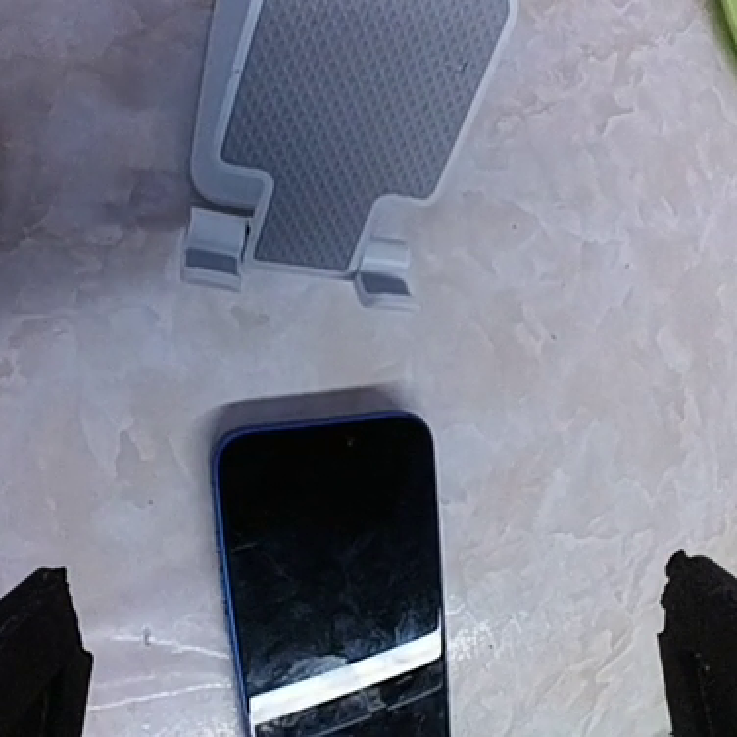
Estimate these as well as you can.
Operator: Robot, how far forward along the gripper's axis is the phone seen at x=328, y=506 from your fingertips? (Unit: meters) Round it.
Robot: About 0.09 meters along the axis.
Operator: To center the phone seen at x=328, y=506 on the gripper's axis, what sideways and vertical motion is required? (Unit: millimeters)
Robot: It's 11 millimeters left and 67 millimeters down in the gripper's frame.
